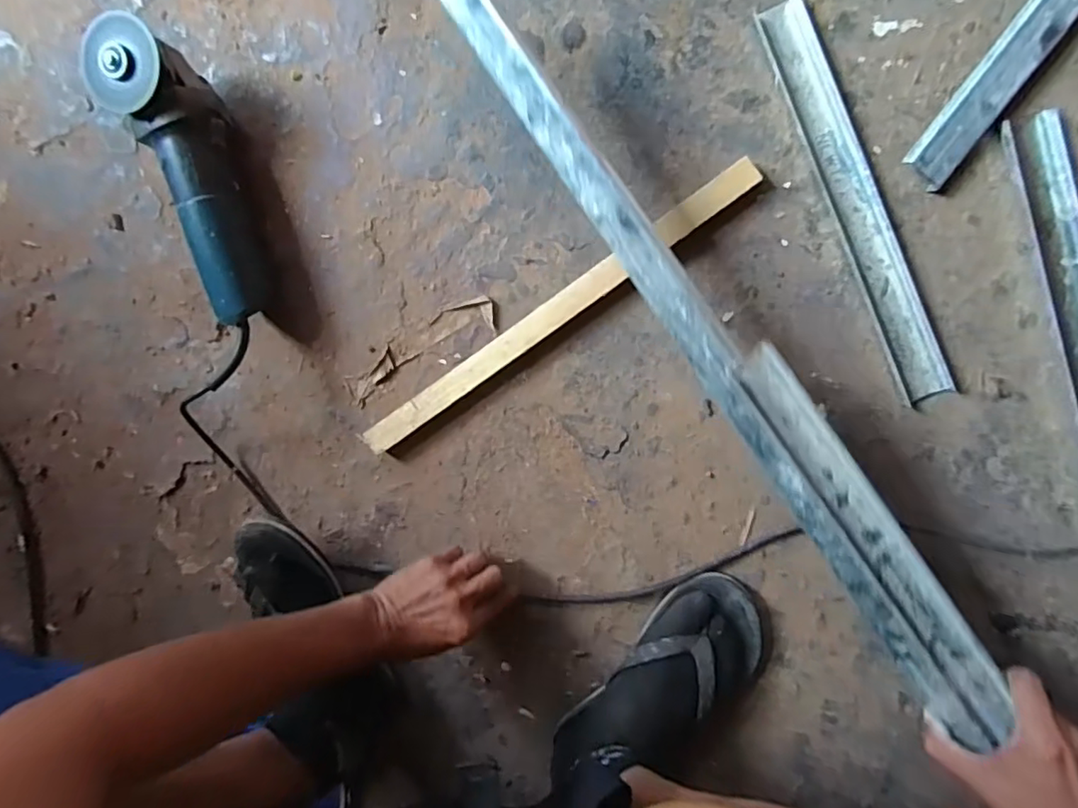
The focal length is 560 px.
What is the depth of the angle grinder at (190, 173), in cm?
54.4
